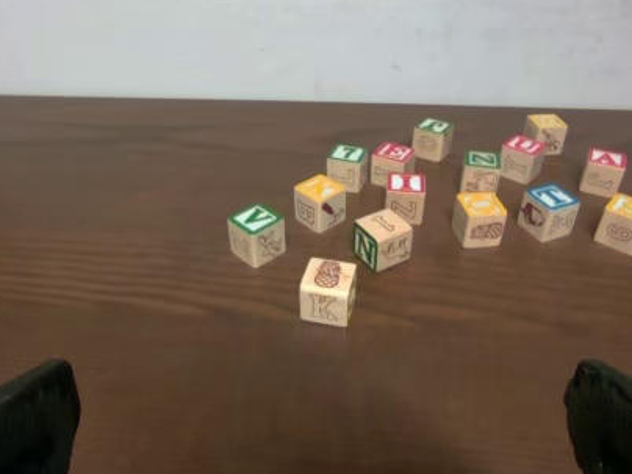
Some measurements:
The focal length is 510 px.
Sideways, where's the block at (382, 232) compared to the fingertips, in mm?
right 44

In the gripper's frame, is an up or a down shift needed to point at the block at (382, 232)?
down

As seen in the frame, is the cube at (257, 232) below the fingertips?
No

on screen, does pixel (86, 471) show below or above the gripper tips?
Below

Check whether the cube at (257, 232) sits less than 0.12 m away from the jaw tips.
No

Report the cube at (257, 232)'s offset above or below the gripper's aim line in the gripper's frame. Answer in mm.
down 96

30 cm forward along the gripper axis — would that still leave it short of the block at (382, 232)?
No

